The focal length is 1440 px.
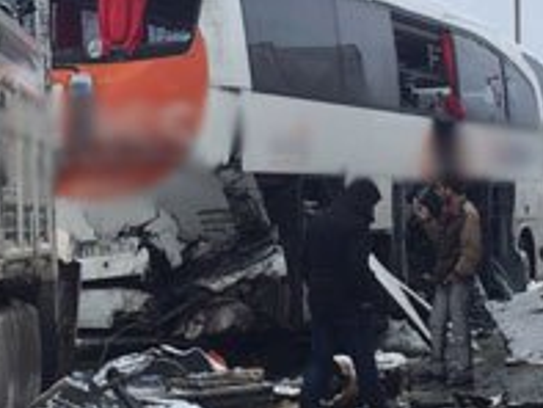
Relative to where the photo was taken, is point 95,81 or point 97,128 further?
point 95,81

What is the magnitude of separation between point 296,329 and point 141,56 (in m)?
2.87

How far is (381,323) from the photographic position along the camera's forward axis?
45.7ft

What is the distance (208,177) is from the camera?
1203 cm

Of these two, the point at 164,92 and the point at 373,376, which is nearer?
the point at 373,376

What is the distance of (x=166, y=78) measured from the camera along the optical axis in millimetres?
12130

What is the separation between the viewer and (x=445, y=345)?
11533 mm

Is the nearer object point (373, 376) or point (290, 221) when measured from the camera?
point (373, 376)

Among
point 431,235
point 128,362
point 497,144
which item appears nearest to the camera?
point 128,362

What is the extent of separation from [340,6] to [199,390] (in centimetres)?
648

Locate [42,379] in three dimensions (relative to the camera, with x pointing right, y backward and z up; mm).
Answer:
(-1434, -9084, -1100)

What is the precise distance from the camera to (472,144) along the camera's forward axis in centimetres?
1428

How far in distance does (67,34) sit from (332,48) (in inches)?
113

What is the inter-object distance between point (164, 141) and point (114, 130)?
3.33ft

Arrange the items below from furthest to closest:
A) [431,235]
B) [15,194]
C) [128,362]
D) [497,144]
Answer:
[497,144] → [431,235] → [128,362] → [15,194]

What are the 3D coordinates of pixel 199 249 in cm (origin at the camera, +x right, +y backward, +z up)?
(-62, -1254, -40)

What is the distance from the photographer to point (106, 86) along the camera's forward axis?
12.0m

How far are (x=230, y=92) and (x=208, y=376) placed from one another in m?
3.43

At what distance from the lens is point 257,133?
12813mm

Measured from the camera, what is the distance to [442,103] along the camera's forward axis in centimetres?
1688

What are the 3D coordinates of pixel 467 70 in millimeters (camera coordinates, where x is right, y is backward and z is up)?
(2480, -18114, 1692)

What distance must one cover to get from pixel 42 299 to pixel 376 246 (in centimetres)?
607

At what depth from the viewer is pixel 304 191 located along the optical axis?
1309 centimetres
